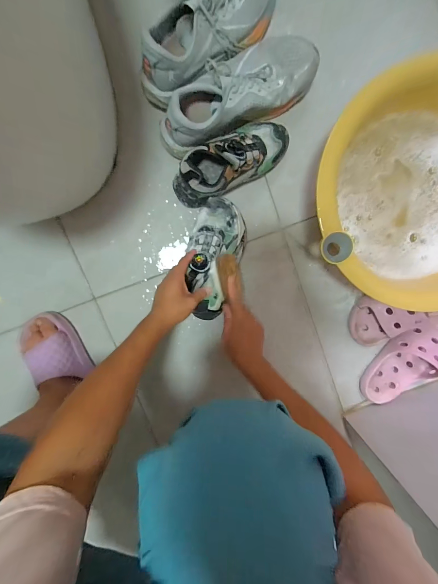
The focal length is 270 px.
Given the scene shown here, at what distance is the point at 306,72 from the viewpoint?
0.44m

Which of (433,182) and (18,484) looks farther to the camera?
(433,182)

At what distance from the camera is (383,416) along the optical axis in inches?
22.21

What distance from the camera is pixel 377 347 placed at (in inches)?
22.06

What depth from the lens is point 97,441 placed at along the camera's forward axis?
0.873ft

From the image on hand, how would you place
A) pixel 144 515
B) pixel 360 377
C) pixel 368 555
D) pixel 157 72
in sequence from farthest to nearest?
pixel 360 377 > pixel 157 72 > pixel 368 555 > pixel 144 515

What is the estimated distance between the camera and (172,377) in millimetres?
558

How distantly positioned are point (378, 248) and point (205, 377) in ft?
1.37

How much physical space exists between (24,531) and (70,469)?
53 mm

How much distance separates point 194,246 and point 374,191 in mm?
331

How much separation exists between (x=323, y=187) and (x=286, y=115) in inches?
8.21

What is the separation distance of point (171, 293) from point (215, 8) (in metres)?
0.46

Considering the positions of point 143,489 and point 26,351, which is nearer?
point 143,489

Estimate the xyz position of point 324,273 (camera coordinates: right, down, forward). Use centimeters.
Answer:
(21.4, -3.7, 54.8)

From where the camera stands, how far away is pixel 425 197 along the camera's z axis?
478 millimetres

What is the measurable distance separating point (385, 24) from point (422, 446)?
748mm

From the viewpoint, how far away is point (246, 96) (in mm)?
431

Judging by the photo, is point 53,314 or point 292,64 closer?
point 292,64

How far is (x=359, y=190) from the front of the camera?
0.47 m

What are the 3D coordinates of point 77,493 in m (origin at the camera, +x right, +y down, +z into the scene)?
(-0.126, 0.180, 0.242)

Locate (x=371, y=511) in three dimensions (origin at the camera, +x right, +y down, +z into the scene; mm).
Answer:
(152, 219, 270)

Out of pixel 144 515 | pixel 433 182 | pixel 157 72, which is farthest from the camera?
pixel 433 182

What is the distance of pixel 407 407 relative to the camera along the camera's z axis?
55.1 centimetres
